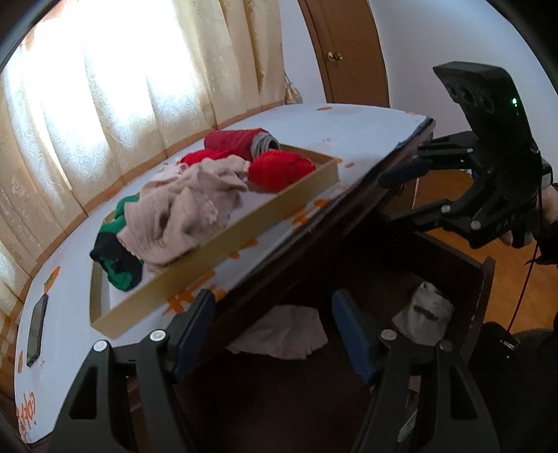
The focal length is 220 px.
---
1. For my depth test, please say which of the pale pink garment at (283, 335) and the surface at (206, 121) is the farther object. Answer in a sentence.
The surface at (206, 121) is the more distant one.
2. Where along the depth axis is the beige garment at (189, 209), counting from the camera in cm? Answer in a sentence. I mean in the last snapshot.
I'd estimate 15.0 cm.
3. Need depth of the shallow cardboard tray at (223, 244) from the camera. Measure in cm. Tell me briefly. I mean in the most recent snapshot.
Looks like 17.6 cm.
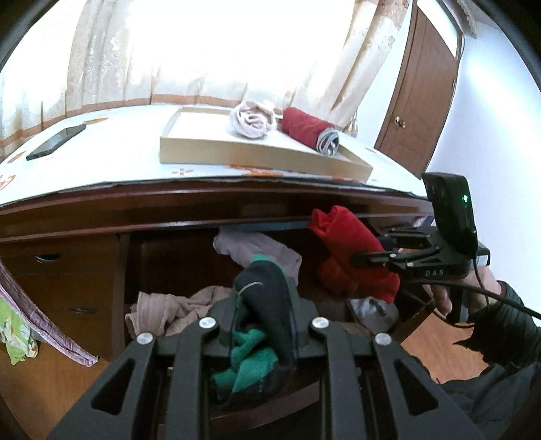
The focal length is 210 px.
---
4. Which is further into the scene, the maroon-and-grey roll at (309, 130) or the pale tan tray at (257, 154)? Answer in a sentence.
That's the maroon-and-grey roll.
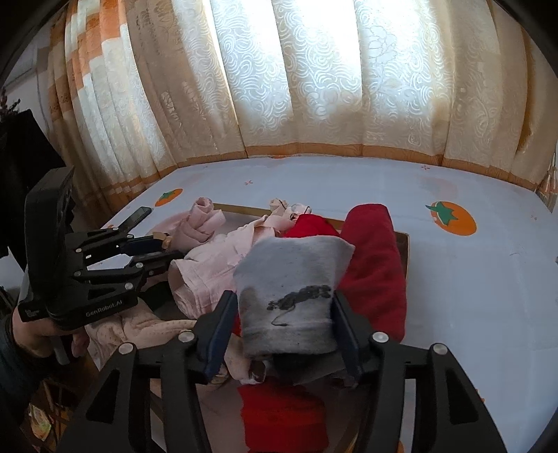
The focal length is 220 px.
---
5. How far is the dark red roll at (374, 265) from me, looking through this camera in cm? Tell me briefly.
14.9 cm, roughly.
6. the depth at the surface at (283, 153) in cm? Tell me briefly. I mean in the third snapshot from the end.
23.1 cm from the camera.
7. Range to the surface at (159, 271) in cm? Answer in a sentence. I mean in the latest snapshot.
Its depth is about 18.1 cm.
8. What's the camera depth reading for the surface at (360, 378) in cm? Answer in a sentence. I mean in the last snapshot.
The surface at (360, 378) sits about 6.0 cm away.
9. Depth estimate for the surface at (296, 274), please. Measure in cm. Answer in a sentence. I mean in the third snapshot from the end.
The surface at (296, 274) sits about 19.6 cm away.
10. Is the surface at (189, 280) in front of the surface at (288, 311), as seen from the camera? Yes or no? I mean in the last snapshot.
no
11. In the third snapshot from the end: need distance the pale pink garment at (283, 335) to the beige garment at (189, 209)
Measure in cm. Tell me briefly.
Best guess: 18.7 cm.
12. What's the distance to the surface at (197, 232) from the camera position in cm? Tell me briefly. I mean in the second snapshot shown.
About 34.0 cm from the camera.
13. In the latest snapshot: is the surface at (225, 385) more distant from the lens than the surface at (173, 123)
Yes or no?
no
